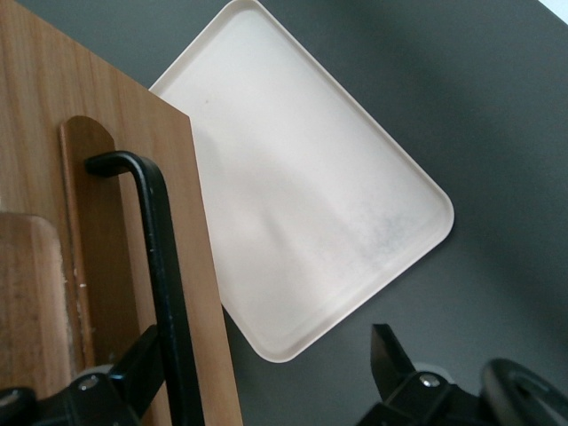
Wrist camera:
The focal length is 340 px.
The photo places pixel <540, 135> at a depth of 13.1 in.
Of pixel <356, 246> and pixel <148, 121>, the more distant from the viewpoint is pixel <356, 246>.
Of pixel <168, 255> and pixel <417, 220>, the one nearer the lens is pixel <168, 255>.
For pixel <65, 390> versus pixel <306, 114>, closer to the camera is pixel <65, 390>.
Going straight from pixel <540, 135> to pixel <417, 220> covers 5.6 in.
